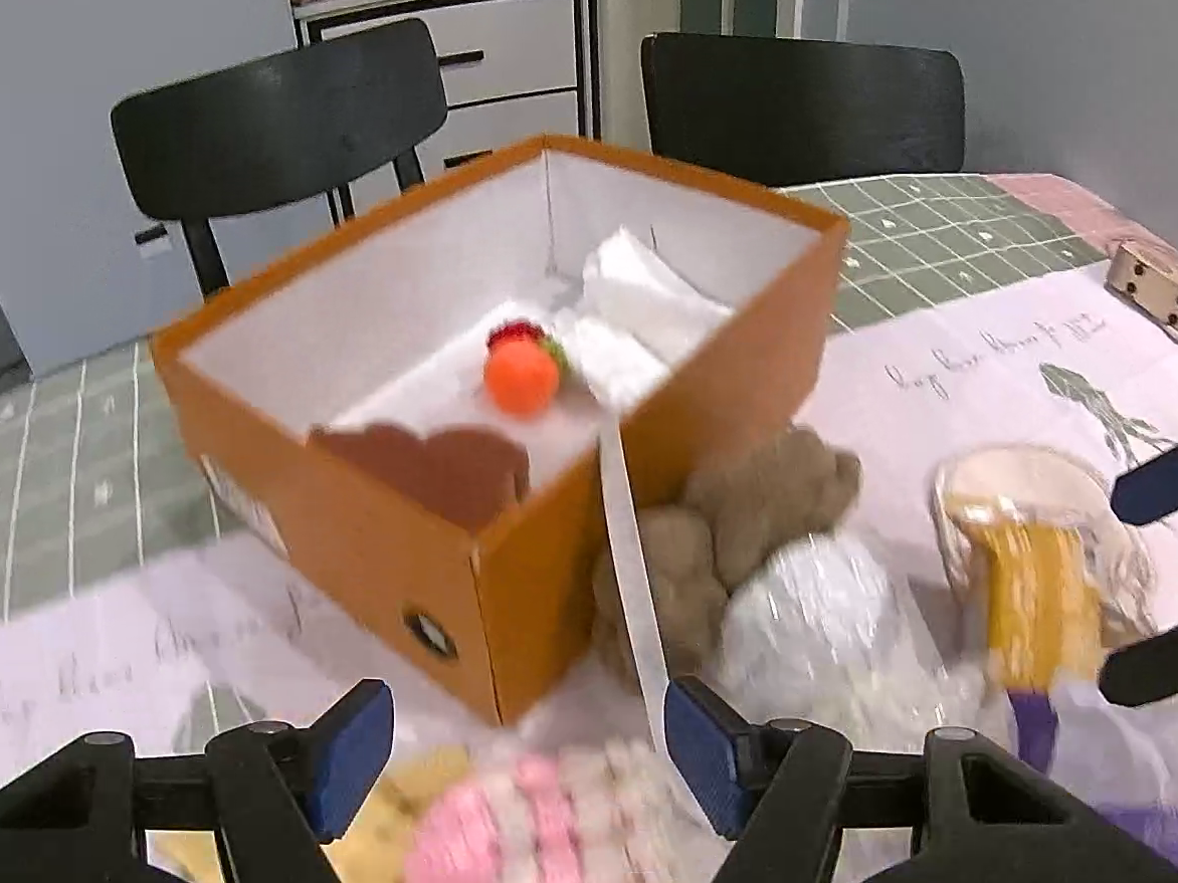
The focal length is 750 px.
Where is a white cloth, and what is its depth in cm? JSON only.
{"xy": [651, 302], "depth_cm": 41.0}
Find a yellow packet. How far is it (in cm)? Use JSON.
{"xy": [1037, 598], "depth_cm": 26.3}
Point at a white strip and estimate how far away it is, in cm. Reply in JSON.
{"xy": [635, 587], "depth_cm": 24.6}
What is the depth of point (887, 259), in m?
0.54
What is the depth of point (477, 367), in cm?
45.2
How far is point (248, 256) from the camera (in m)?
1.74
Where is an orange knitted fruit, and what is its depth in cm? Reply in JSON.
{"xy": [522, 375], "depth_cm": 39.8}
